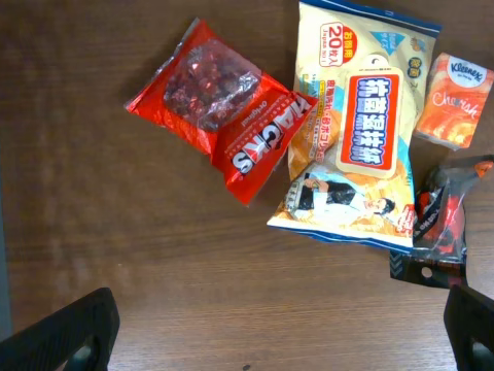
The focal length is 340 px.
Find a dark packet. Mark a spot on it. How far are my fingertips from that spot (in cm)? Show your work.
Where the fingertips would meet: pixel (280, 304), depth ≈ 9.5 cm
Dark packet: pixel (432, 267), depth ≈ 31.8 cm
Ahead = object depth − fingertip depth = 31.8 − 9.5 = 22.3 cm
Right of the fingertips ≈ 14.4 cm
Down from the fingertips ≈ 4.4 cm
Straight-line distance = √(ahead² + right² + down²) = √(22.3² + 14.4² + 4.4²) = 26.9 cm
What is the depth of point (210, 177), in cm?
33.7
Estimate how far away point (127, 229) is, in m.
0.339
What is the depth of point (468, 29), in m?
0.329
